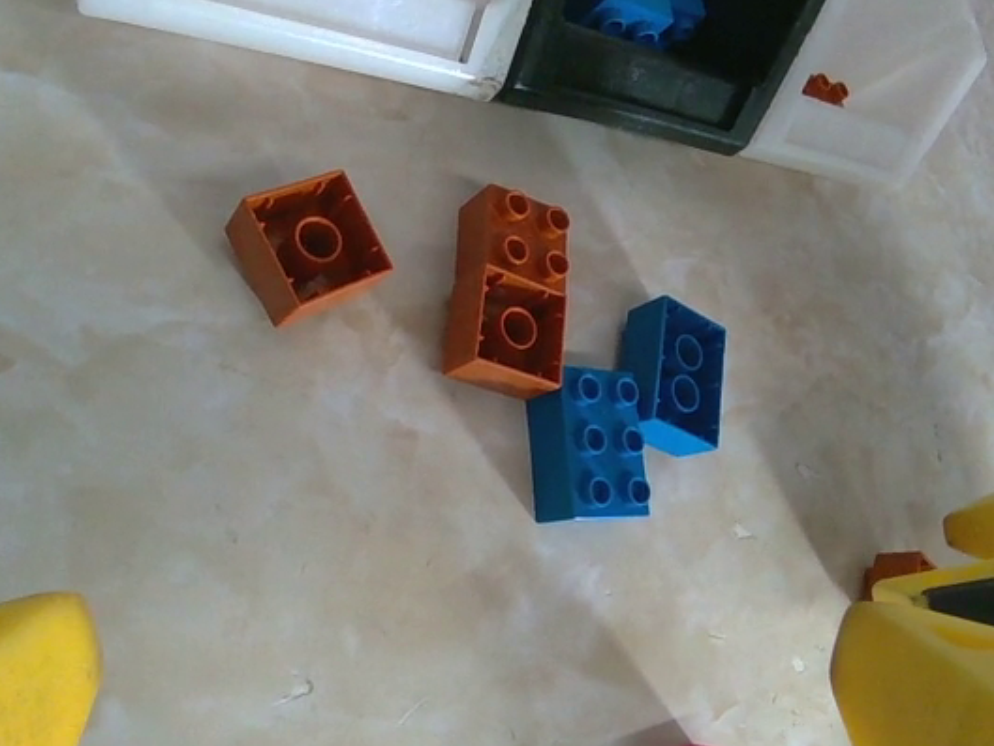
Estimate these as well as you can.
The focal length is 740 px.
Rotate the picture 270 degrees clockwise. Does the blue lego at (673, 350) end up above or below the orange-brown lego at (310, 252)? above
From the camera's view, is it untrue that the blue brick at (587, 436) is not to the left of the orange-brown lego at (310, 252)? no
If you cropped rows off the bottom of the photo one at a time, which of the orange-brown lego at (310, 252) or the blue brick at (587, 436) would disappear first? the blue brick
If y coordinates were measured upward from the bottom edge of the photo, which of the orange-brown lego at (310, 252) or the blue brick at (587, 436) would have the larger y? the orange-brown lego
